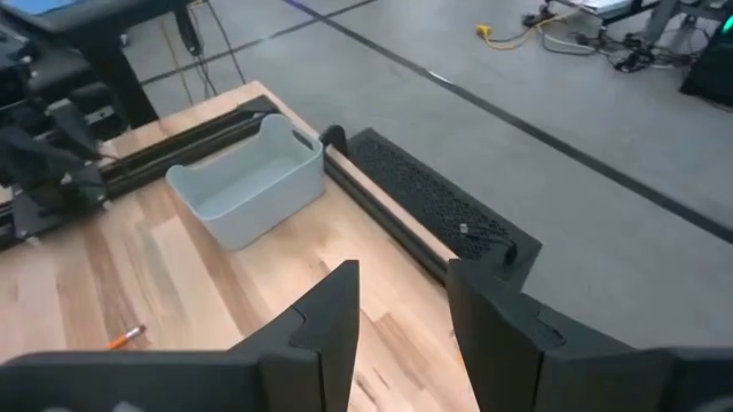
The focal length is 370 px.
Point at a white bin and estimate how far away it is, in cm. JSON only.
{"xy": [218, 192], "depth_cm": 59.1}
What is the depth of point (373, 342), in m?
0.422
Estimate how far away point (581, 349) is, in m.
0.058
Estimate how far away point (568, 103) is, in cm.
215.7
